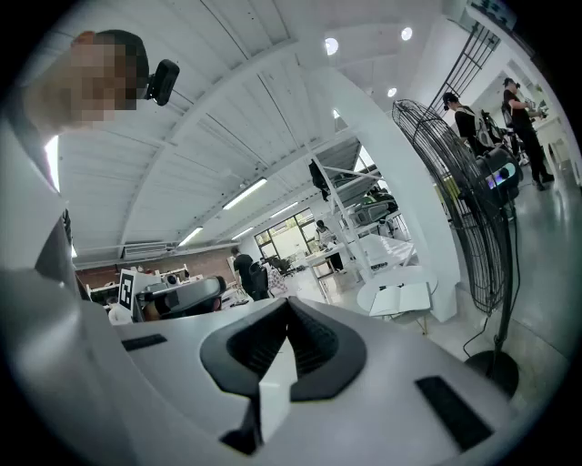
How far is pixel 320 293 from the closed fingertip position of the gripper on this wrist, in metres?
3.020

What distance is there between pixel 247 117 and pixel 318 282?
9.594ft

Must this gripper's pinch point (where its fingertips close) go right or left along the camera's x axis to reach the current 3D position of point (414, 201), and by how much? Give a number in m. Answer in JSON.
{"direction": "right", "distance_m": 0.857}

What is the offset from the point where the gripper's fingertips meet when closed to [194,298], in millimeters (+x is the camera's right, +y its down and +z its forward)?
(-114, 33, 33)

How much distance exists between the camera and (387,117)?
767mm

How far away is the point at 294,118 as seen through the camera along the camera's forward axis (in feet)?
6.031

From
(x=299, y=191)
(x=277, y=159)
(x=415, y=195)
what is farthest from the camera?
(x=299, y=191)

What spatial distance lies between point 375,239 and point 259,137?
8.656 ft

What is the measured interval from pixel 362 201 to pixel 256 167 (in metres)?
2.316

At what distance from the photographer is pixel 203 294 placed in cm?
14.5

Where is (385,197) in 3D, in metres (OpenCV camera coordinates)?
(0.856, -0.292, 1.096)

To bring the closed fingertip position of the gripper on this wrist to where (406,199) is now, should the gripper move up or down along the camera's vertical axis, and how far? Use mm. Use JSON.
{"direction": "up", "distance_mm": 262}

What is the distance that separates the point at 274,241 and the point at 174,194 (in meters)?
3.232

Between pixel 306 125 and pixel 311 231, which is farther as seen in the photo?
pixel 311 231

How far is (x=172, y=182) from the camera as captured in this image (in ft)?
6.177

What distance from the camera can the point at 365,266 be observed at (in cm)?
108.9

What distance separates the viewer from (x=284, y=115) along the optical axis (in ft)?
5.593

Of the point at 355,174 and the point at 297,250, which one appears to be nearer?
the point at 355,174

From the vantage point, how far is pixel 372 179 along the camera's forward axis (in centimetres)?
139.4

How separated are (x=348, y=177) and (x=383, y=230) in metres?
2.814

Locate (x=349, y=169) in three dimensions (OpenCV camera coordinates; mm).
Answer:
(914, -930, 1961)

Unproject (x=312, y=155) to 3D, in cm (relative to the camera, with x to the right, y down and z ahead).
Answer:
(20.1, -70.6, 121.2)

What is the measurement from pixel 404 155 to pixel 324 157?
80.2cm

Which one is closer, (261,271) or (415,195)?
(415,195)

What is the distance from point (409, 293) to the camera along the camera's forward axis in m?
0.522

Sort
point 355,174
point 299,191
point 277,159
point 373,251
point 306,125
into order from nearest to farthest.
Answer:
point 355,174, point 373,251, point 306,125, point 277,159, point 299,191

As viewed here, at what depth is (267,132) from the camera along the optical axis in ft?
6.354
